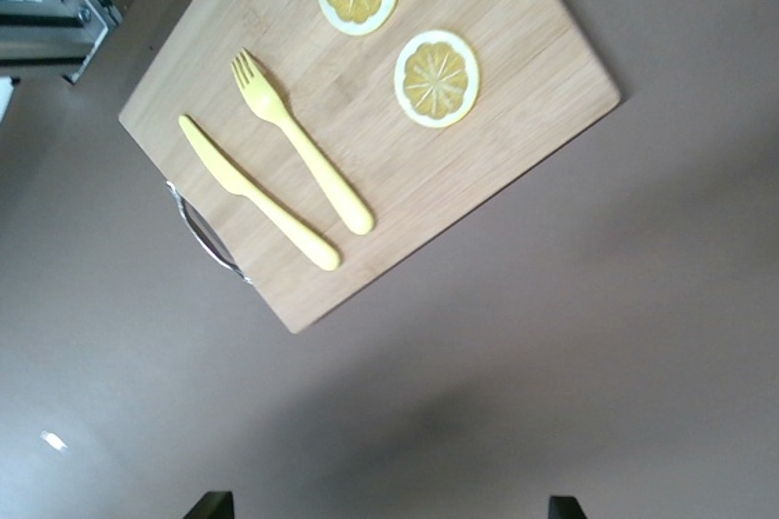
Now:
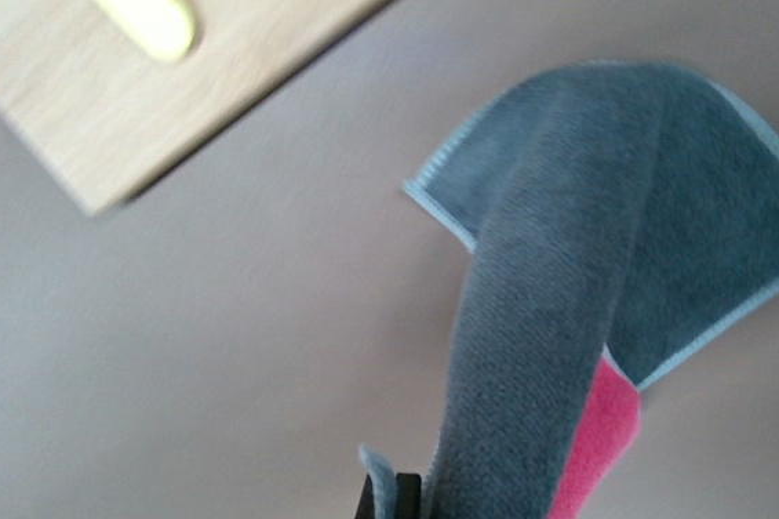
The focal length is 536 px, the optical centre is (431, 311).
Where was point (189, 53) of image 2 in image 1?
[338, 265]
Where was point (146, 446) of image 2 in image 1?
[319, 448]
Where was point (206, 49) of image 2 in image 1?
[345, 263]
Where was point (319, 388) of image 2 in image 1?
[410, 424]
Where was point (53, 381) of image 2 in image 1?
[273, 410]
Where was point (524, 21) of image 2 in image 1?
[501, 247]
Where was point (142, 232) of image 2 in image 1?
[317, 340]
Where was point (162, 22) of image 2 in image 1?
[325, 255]
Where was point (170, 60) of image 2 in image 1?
[329, 269]
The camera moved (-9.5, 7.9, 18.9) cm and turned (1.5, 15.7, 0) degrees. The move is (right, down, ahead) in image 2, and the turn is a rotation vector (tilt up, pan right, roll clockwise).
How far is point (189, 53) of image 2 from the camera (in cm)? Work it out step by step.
Match in image 1: (338, 265)
Lens distortion: small
With the camera's turn undone = (338, 265) rotated by (-1.5, -15.7, 0) degrees = (175, 276)
Disparity in y = 276 − 53 = 223 px
Pixels from centre = 276 − 311 = -35 px
Depth = (focal length × move down − pixels from centre × move ahead) ÷ disparity = (536 × 7.9 − (-35) × 18.9) ÷ 223 = (4234.4 − (-661.5)) ÷ 223 = 4895.9 ÷ 223 = 22.0 cm
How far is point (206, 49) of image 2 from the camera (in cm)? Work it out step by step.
Match in image 1: (345, 263)
Lens distortion: small
With the camera's turn undone = (345, 263) rotated by (-1.5, -15.7, 0) degrees = (184, 274)
Disparity in y = 274 − 49 = 225 px
Pixels from centre = 274 − 311 = -37 px
Depth = (focal length × move down − pixels from centre × move ahead) ÷ disparity = (536 × 7.9 − (-37) × 18.9) ÷ 225 = (4234.4 − (-699.3)) ÷ 225 = 4933.7 ÷ 225 = 21.9 cm
